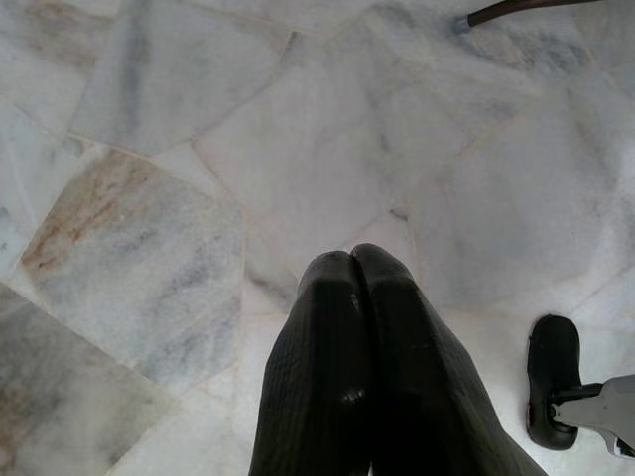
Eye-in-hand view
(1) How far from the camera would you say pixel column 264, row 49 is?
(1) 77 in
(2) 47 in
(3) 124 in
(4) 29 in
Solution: 4
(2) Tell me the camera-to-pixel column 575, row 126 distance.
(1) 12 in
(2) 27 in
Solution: 2
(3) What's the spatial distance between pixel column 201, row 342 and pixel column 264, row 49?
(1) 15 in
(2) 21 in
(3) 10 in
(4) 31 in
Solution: 2
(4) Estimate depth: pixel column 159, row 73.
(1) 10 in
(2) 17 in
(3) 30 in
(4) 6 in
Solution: 3
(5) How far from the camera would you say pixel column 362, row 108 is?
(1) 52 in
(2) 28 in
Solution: 2
